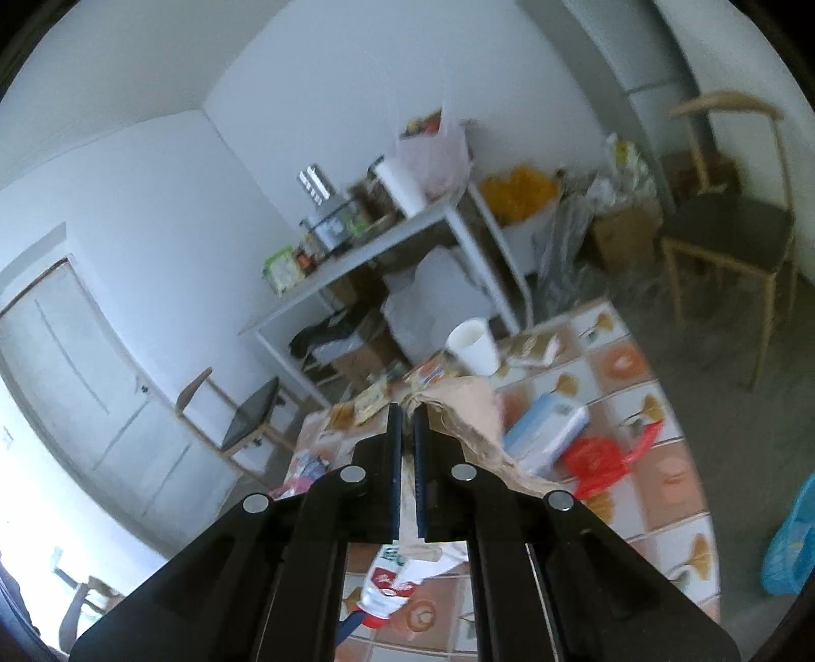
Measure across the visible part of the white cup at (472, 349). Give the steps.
Actual size ≈ 7.3 cm
Edges: (454, 356), (494, 342)
Size in pixels = √((494 − 454)² + (356 − 342)²) = 42 px
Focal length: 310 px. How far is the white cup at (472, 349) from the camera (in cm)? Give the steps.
Distance from the camera = focal length × actual size ÷ size in pixels = 310 × 7.3 ÷ 42 = 53.9 cm
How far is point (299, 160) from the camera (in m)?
2.074
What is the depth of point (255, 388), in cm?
190.9
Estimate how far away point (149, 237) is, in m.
1.478
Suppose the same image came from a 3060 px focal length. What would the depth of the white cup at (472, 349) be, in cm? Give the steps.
Distance from the camera = focal length × actual size ÷ size in pixels = 3060 × 7.3 ÷ 42 = 531.9 cm
